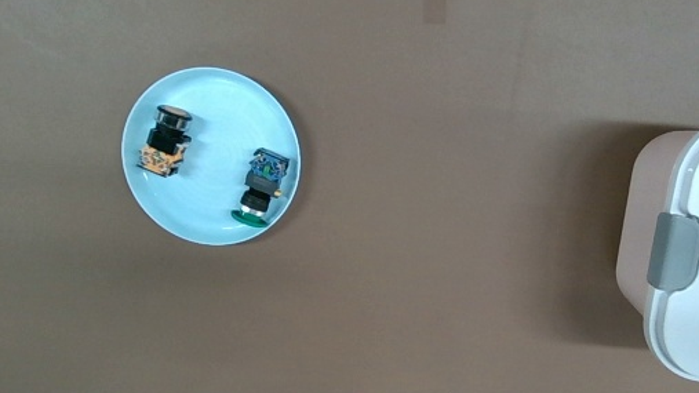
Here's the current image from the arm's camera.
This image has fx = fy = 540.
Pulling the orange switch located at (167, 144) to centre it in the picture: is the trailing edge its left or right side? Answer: left
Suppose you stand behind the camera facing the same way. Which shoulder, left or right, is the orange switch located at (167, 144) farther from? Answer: right
